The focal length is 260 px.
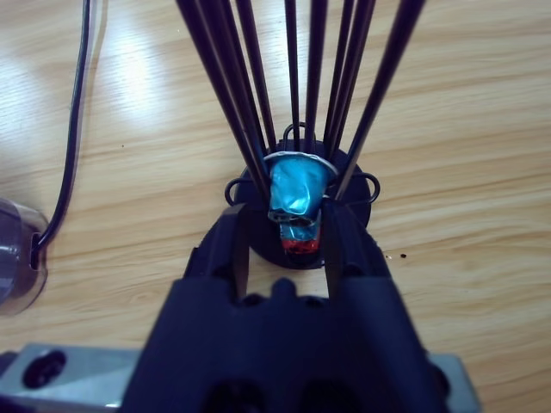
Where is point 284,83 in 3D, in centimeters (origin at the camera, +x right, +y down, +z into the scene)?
(0.2, -13.0, 24.6)

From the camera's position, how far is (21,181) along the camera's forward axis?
0.760 feet

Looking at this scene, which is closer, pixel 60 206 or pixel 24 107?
pixel 60 206

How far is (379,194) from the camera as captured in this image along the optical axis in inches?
8.40

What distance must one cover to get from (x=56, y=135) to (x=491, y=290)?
40.2 cm

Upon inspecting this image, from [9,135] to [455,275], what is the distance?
0.428 metres

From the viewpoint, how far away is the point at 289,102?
0.241 m

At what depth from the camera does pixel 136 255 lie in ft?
0.684

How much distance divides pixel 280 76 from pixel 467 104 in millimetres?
176

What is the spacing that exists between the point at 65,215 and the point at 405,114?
1.034ft

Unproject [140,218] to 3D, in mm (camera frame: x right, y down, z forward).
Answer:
(-120, 0, 217)

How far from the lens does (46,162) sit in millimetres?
235

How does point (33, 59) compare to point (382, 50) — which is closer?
point (382, 50)

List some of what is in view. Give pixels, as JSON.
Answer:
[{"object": "blue capsule", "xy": [297, 194]}, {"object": "red capsule", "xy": [297, 246]}]

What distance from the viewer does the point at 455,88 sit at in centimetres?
23.7

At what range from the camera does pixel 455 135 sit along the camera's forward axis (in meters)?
0.224

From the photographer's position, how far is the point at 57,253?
0.212 meters

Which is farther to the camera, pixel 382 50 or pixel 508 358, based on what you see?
pixel 382 50
